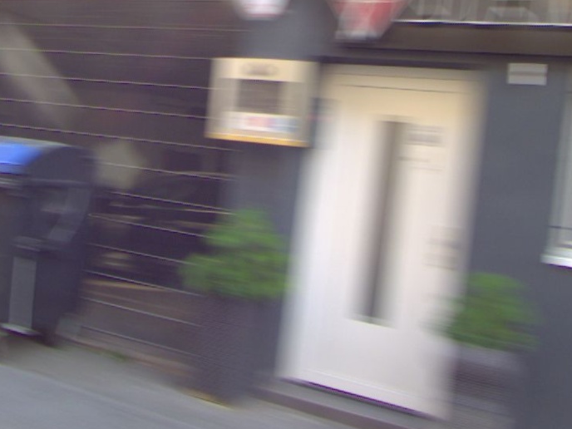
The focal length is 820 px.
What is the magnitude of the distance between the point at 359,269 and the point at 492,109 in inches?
52.1

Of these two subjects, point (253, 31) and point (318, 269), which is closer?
point (253, 31)

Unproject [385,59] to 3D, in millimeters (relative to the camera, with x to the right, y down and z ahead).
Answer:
(608, -926, 5117)

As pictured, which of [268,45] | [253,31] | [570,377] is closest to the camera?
[570,377]

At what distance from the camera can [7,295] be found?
5292 mm

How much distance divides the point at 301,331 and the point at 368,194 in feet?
3.25

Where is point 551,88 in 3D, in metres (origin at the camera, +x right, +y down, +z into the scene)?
(1.48, -0.68, 4.72)

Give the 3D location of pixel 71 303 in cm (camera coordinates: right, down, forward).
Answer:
(-154, 61, 579)

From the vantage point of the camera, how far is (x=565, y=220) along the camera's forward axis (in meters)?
4.74

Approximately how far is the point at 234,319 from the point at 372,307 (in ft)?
4.74

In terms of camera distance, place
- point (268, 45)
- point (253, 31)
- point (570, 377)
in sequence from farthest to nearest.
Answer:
1. point (268, 45)
2. point (253, 31)
3. point (570, 377)

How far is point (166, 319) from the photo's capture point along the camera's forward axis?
873 cm

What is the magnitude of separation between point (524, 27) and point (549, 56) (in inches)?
8.7

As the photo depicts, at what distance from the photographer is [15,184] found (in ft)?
16.7

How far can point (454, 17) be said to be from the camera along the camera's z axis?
4.89 m

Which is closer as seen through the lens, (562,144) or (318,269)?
(562,144)

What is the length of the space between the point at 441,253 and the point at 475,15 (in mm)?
1388

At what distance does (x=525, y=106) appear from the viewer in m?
4.77

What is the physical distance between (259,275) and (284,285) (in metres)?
0.25

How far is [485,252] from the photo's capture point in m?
4.86

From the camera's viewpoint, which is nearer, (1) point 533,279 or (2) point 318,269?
(1) point 533,279

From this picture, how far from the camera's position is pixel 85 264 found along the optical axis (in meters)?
5.88

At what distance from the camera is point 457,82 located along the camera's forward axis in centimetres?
513
